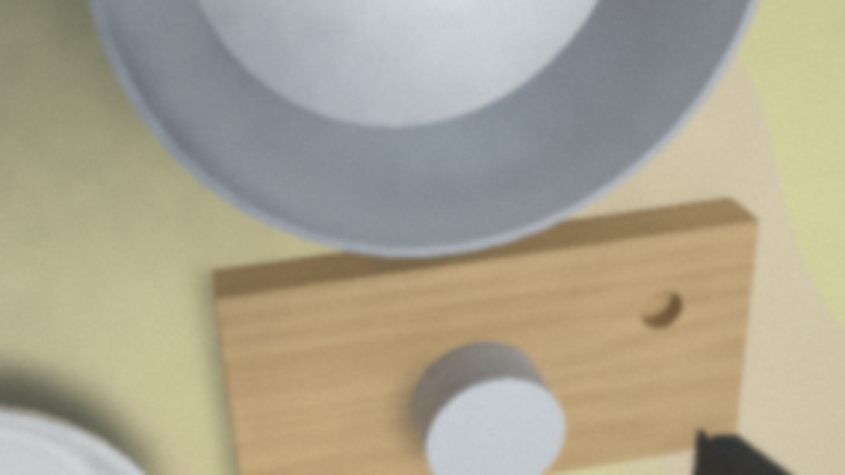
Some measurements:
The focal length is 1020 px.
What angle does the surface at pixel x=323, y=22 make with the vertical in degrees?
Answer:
90°
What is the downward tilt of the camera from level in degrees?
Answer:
60°
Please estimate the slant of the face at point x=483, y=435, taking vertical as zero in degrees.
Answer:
90°
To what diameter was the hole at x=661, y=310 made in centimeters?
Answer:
1 centimeter
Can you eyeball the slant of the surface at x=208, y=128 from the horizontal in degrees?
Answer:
65°
